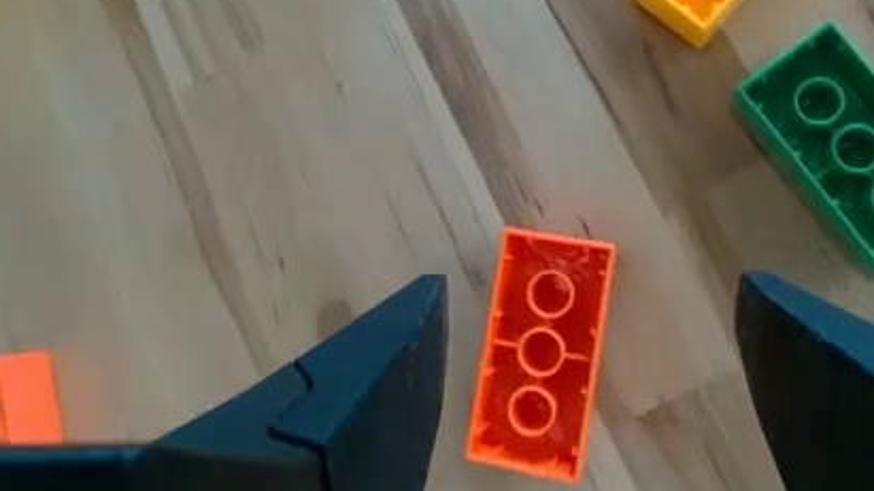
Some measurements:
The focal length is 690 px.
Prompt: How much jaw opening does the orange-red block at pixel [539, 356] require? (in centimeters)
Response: about 3.2cm

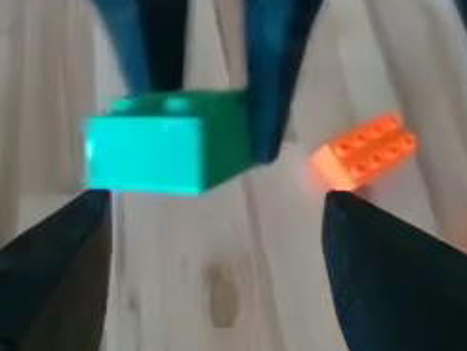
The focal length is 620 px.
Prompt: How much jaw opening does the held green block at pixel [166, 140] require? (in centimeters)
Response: about 3.1cm

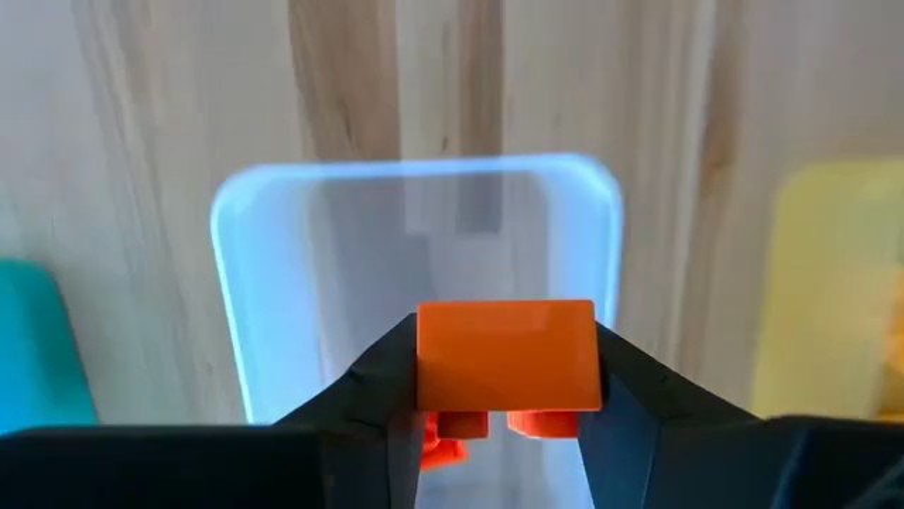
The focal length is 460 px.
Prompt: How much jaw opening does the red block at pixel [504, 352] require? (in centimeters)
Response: about 1.8cm

